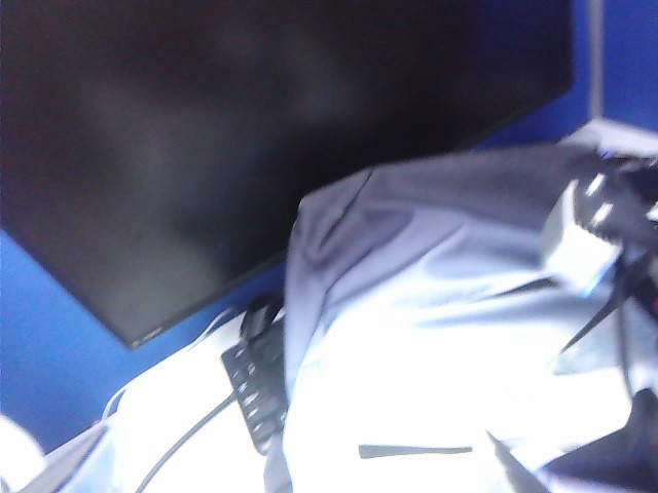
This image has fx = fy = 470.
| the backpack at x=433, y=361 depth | 349 mm. |
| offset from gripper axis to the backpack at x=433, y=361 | Right by 79 mm, down by 164 mm. |
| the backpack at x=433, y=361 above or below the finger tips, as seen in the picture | Above. |
